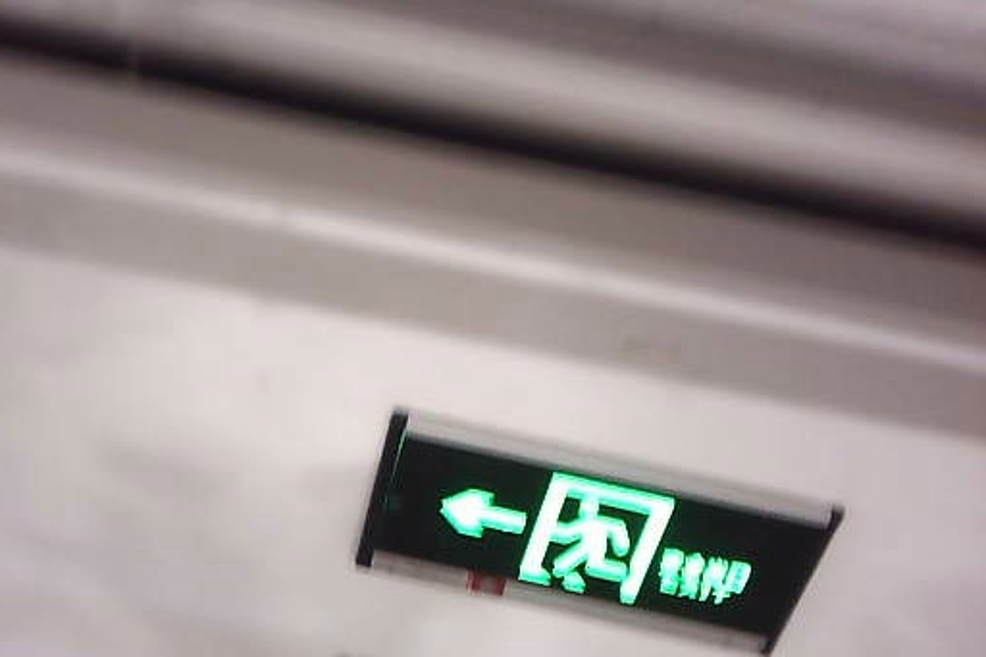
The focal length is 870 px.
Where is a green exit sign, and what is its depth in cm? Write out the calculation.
Pixel: (705, 557)
Edges: (376, 487), (805, 581)
Size in the image = √((805 - 376)² + (581 - 487)²) = 439 px
Physical size ≈ 30.8 cm
Depth = focal length · physical size / size in the image = 870 · 30.8 / 439 = 61.0 cm
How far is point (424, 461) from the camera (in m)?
0.603
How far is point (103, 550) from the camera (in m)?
0.662
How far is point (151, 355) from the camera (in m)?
0.595
